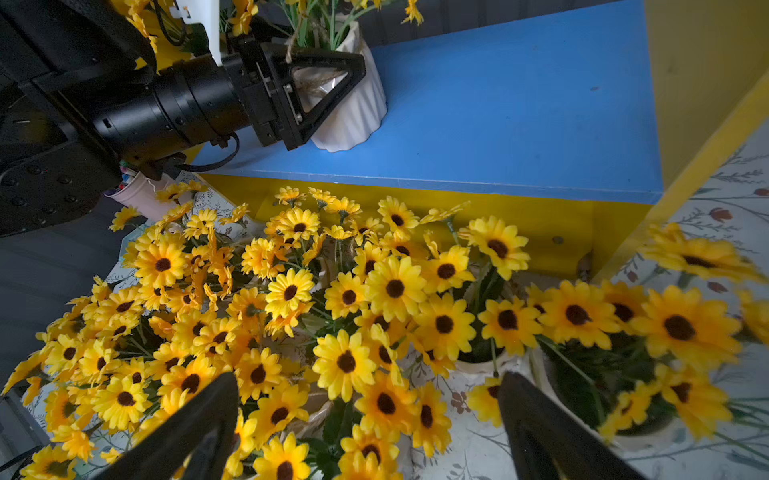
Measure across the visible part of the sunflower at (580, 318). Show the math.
True size ≈ 3.0 cm
Edge pixels: (577, 338), (586, 283)
Size in pixels = √((586 - 577)² + (338 - 283)²) = 56 px
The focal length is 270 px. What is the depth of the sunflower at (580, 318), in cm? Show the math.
Distance from the camera = focal length × true size / size in pixels = 270 × 3.0 / 56 = 14.5 cm
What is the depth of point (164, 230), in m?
0.29
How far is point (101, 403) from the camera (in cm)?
21.0
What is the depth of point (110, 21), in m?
0.17
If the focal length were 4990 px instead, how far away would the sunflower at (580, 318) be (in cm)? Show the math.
Distance from the camera = focal length × true size / size in pixels = 4990 × 3.0 / 56 = 267.3 cm
